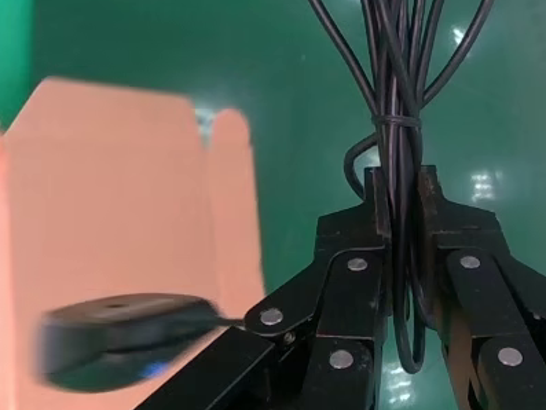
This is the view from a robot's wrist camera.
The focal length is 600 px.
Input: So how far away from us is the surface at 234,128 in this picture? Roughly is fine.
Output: 23 in
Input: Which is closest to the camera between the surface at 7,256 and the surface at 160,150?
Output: The surface at 7,256
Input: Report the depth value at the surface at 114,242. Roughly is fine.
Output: 20 in
